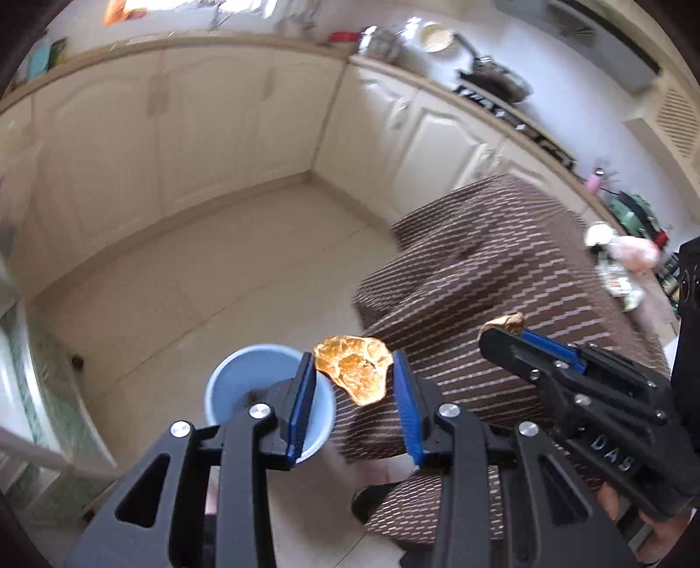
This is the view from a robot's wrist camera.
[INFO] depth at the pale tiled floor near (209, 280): 864 millimeters.
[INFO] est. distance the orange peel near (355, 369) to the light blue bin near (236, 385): 522 millimeters.
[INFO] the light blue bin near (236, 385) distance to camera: 538 millimeters.
